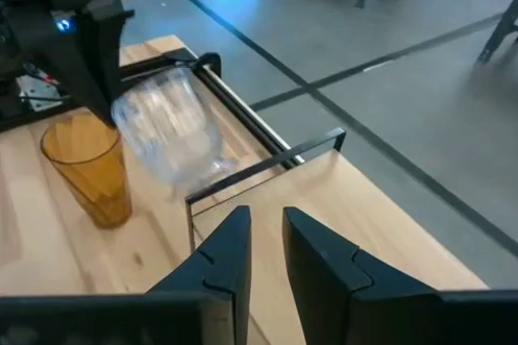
[request] Right or left: which way to slide the gripper toward the tall amber translucent tumbler?
1. left 2. right
[reply] 1
[request] Along the approach axis only, how far from the fingertips to the tall amber translucent tumbler?
1. 72 millimeters 2. 327 millimeters 3. 153 millimeters
[reply] 2
